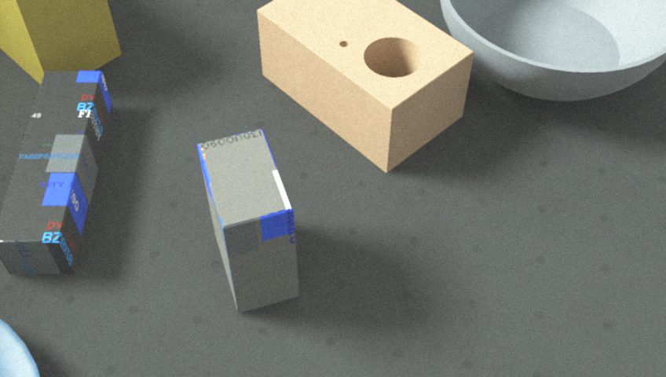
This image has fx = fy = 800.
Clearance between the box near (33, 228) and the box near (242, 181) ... 0.07 meters
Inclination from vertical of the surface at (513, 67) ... 8°
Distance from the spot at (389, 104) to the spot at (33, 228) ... 0.18 meters
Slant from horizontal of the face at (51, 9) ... 90°
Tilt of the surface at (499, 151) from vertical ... 90°
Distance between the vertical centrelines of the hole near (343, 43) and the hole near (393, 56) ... 0.03 meters
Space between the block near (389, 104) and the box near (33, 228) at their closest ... 0.09 meters
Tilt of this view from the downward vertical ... 38°
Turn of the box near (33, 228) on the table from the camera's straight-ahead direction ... 0°
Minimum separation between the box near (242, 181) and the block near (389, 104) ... 0.07 meters
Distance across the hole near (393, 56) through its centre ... 0.03 meters
